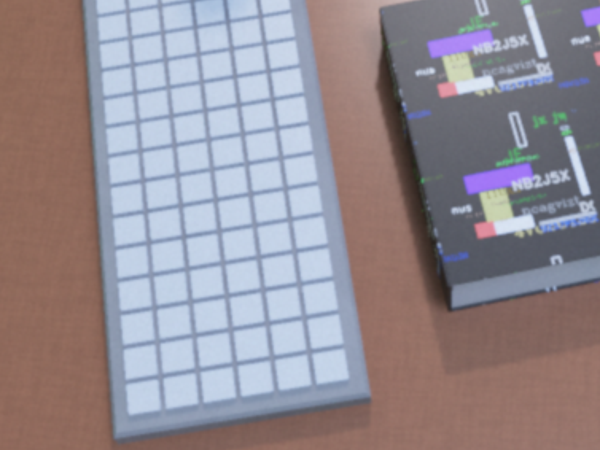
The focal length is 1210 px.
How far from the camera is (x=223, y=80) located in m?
0.692

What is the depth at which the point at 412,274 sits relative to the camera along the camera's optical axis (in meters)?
0.642

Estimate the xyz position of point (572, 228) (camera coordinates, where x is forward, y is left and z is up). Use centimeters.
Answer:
(60.6, -13.7, -0.2)

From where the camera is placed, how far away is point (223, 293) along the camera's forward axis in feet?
2.065

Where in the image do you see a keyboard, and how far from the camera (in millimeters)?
[215,191], 660 millimeters

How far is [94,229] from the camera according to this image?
67.3 cm

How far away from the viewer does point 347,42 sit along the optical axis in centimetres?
71.2

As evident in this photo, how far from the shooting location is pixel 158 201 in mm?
658

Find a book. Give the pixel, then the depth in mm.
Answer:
(524, 139), 631 mm

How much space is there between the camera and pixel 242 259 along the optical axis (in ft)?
2.100

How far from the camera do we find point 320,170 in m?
0.659

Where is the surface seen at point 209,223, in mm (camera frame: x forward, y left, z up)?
(649, 48, 1)
